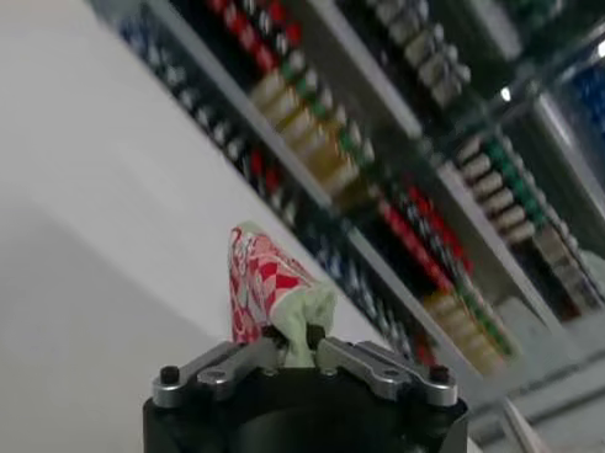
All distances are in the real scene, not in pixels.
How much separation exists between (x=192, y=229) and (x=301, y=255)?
24.2 centimetres

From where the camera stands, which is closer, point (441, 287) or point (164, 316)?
point (164, 316)

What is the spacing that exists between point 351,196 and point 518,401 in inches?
81.72

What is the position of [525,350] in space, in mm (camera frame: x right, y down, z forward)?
(866, 484, 1652)

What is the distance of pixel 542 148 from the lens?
59.58 inches

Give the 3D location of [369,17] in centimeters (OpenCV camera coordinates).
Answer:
(19.0, -60.4, 120.4)

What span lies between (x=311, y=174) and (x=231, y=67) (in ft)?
1.36

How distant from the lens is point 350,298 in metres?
1.50

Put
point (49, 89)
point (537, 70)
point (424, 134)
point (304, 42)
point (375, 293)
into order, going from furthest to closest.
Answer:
point (375, 293) > point (304, 42) > point (424, 134) > point (537, 70) > point (49, 89)

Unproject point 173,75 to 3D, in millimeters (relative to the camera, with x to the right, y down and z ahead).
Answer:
(-402, -467, 1233)

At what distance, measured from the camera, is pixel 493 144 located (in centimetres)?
135.1

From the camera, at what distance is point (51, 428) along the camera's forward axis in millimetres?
193

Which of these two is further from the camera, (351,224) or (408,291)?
(408,291)

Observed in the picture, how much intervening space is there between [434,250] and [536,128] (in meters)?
0.52

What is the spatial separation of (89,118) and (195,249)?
0.16 meters

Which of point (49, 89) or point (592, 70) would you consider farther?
point (592, 70)

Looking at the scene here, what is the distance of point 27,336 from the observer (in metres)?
0.21

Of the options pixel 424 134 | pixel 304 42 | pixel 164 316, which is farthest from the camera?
pixel 304 42

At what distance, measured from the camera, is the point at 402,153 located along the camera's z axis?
129.2cm

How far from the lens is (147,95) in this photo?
19.70 inches

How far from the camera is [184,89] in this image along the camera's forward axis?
4.255 feet

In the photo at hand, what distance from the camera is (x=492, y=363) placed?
64.02 inches

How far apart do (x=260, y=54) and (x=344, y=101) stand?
1.431 ft
